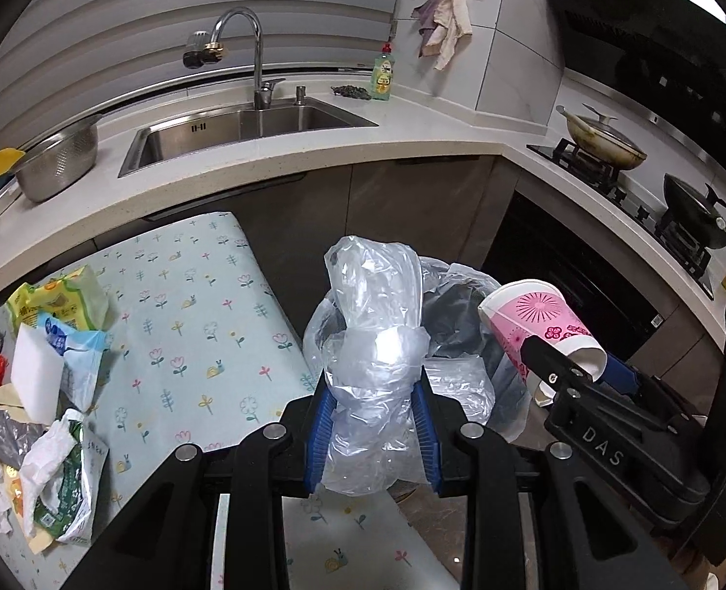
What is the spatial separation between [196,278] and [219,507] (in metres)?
0.265

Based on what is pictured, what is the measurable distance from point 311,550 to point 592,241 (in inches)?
34.34

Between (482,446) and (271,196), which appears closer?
(482,446)

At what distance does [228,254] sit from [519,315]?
340mm

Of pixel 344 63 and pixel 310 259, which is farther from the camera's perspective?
pixel 344 63

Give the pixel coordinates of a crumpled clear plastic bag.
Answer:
(374, 355)

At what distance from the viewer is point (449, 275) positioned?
368mm

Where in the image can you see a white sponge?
(36, 372)

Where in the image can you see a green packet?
[58, 301]

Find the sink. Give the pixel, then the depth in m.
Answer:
(244, 125), 0.771 m

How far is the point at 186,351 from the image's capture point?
0.853 feet

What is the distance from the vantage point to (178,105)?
66.2 centimetres

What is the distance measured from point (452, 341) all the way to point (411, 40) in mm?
1106

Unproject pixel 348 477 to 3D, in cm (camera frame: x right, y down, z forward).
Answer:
(-0.8, 8.5, 12.2)

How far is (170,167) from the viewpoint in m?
0.405

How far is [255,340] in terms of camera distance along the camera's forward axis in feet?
0.921

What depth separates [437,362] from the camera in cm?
16.7

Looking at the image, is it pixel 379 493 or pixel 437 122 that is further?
pixel 437 122

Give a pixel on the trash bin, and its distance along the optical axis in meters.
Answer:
(457, 316), 0.407 meters

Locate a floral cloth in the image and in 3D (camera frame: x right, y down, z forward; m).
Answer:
(195,311), at (-0.185, 0.018, 0.295)

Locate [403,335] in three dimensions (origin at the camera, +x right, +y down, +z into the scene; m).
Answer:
(0.016, 0.016, 0.117)

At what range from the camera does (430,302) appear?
395 mm

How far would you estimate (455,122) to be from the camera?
0.808 m
